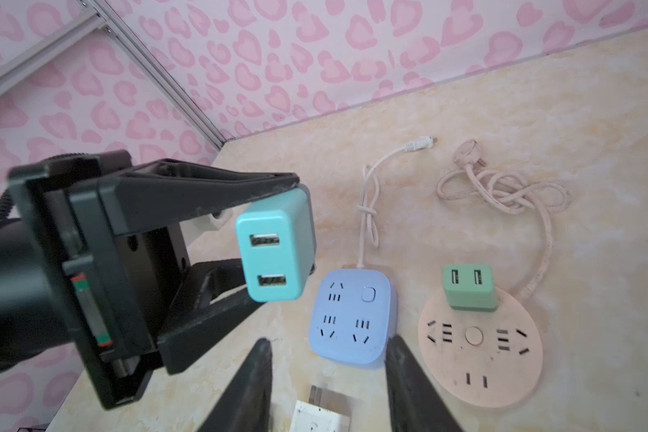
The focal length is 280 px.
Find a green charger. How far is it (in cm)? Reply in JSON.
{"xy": [469, 287], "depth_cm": 23.5}
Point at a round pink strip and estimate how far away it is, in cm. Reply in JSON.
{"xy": [481, 349], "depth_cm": 24.4}
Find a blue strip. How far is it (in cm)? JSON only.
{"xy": [351, 320], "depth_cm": 31.3}
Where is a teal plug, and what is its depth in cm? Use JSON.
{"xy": [275, 246], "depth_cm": 11.6}
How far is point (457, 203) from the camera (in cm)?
37.1
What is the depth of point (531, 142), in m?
0.373
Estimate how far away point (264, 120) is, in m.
0.802
